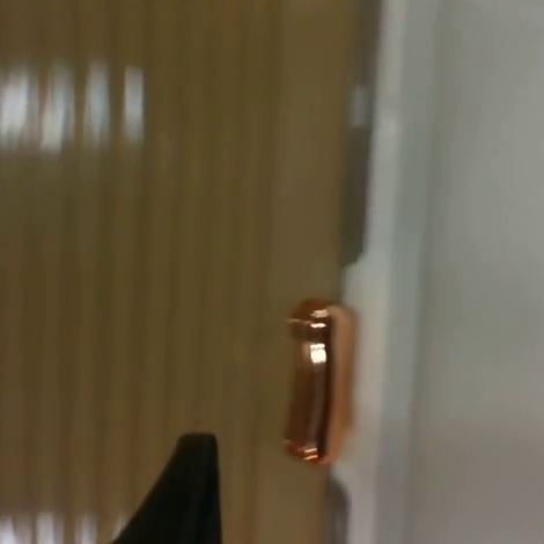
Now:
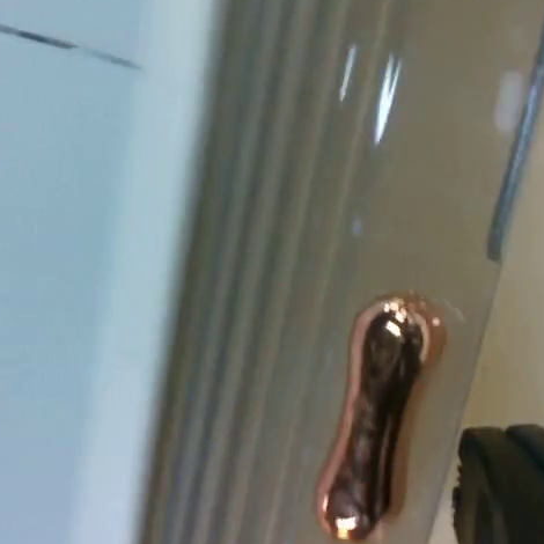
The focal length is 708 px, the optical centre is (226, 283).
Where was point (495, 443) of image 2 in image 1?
on the gripper
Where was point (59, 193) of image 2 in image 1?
out of view
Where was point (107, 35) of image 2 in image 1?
out of view
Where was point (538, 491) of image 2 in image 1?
on the gripper
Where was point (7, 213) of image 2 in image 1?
out of view
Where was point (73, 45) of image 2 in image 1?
out of view
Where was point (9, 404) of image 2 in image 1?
out of view
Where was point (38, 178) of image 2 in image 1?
out of view
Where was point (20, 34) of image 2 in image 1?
out of view
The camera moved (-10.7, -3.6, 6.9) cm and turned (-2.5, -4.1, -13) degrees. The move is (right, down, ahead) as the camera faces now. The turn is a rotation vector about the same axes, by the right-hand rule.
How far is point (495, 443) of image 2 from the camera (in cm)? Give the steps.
Match in image 1: it moves with the camera, so can't triangulate
Estimated depth ≈ 12.9 cm
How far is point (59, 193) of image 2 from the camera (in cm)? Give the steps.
Match in image 1: out of view, so can't triangulate
Estimated depth ≈ 38.3 cm
